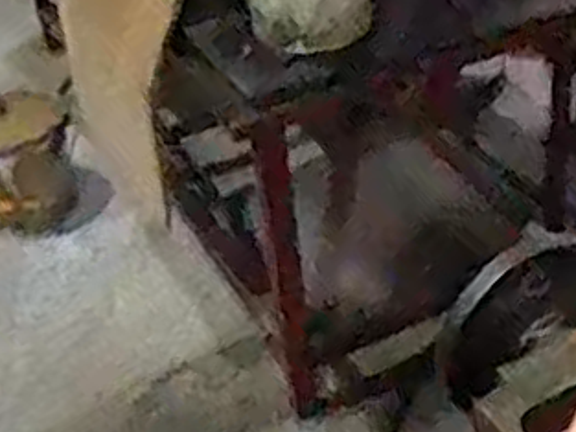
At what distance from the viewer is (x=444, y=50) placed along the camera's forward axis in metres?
1.672

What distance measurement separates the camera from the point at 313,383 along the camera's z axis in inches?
72.36

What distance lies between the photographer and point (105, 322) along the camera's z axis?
209.0 cm

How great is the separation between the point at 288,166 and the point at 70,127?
62.7cm

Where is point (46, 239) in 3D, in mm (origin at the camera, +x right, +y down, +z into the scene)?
(-509, 50, 2415)

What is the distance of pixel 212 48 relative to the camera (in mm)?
1632

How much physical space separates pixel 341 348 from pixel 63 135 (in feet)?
2.551

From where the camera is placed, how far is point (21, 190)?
229.8 cm

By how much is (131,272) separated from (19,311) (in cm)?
23.2

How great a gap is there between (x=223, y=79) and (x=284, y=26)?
194mm

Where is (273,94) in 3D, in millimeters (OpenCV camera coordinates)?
(-21, -189, 1682)

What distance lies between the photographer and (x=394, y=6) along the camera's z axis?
1.590 meters

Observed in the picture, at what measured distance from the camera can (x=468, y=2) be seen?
1626 mm

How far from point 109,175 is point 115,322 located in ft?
1.257

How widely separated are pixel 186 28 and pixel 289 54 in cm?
16.3

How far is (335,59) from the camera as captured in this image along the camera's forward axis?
163.7cm

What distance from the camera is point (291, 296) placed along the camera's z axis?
185.8 cm

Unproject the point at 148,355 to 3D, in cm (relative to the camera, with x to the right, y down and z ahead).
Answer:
(-25.0, 25.4, 203.2)
